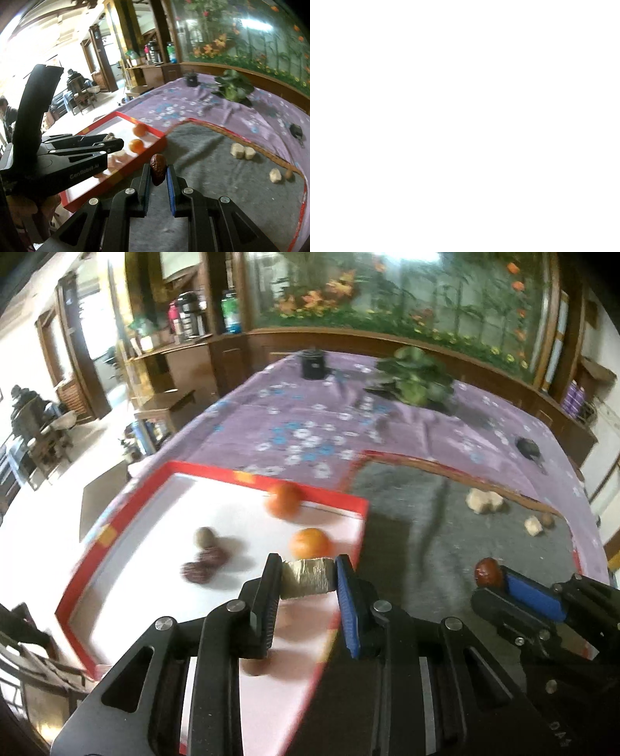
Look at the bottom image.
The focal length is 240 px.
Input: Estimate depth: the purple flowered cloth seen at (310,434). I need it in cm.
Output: 34.9
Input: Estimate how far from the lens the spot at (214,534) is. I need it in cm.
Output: 21.1
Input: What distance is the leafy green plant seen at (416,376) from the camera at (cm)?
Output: 36.3
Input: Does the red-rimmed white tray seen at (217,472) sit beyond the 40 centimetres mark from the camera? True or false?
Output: false
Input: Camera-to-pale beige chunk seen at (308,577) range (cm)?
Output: 10.7
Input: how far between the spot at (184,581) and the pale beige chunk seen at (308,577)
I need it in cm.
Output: 14.6
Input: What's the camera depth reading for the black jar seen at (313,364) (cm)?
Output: 46.6
